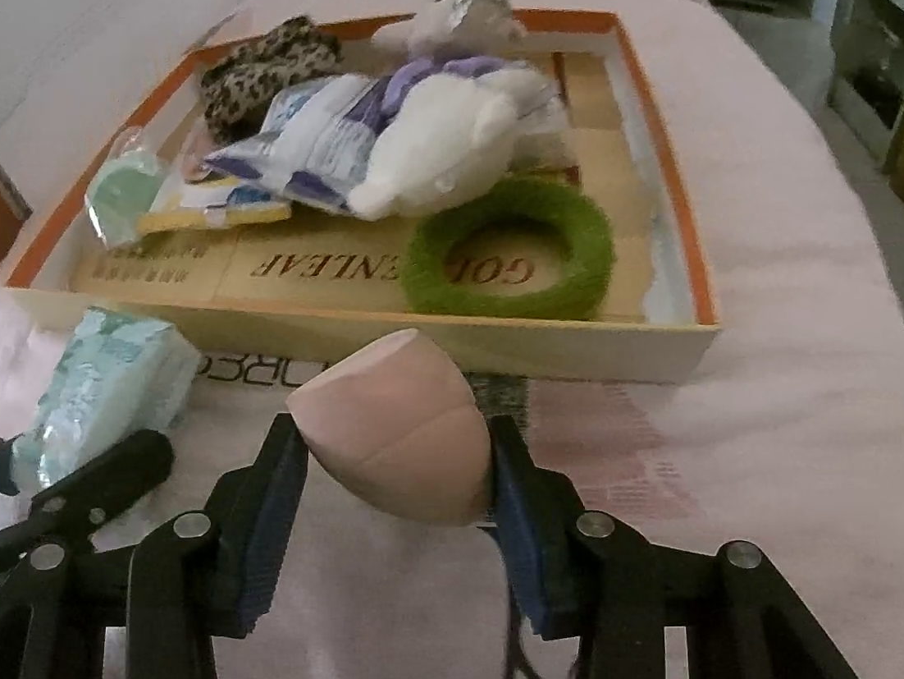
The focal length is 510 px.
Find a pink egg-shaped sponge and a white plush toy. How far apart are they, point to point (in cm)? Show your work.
Pink egg-shaped sponge: pixel (391, 421), depth ≈ 10.3 cm
White plush toy: pixel (450, 139), depth ≈ 14.5 cm
Difference across the image ≈ 7.4 cm
Depth difference = 14.5 − 10.3 = 4.2 cm
Straight-line distance = √(difference across the image² + depth difference²) = √(7.4² + 4.2²) = 8.5 cm
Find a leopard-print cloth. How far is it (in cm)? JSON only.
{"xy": [291, 54], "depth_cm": 24.3}
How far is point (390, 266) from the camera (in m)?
0.200
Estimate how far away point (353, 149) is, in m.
0.186
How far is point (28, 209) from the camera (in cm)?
30.1
